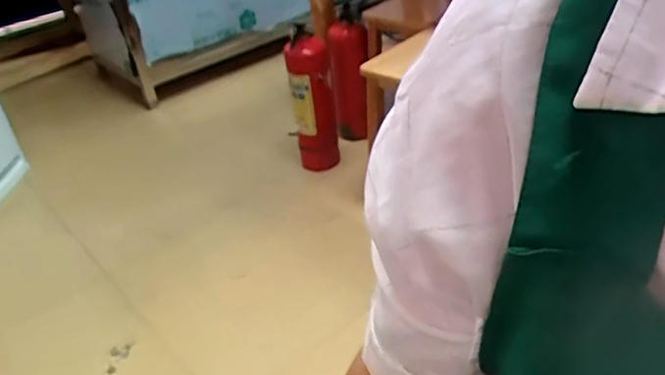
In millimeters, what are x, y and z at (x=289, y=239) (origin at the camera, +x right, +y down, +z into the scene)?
(-127, 154, 1731)

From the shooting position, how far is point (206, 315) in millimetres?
1500

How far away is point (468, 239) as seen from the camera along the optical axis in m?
0.21

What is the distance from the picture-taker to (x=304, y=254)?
67.73 inches

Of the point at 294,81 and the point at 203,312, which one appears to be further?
the point at 294,81

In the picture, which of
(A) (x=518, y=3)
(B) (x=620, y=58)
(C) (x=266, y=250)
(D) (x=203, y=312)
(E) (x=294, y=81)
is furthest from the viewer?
(E) (x=294, y=81)

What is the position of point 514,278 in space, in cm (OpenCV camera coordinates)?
(6.6, 3.3, 21.0)

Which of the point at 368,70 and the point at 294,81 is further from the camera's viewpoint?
the point at 294,81

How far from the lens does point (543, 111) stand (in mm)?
191

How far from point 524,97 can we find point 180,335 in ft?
4.64

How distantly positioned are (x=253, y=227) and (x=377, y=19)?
874 millimetres

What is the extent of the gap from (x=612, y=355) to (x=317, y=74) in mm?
1719

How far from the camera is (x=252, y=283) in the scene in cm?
161.7

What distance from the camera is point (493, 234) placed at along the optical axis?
0.21 m

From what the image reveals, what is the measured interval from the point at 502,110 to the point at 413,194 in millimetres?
47

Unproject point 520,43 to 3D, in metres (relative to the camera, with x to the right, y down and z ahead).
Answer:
(0.062, -0.048, 0.193)

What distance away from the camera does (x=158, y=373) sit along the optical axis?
4.561 ft

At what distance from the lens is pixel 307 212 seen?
1.82 meters

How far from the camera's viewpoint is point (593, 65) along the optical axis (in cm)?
18.2

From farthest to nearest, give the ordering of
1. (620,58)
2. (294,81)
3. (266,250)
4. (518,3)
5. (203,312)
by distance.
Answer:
(294,81) → (266,250) → (203,312) → (518,3) → (620,58)

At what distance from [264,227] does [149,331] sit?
439 millimetres

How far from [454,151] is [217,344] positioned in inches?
53.54
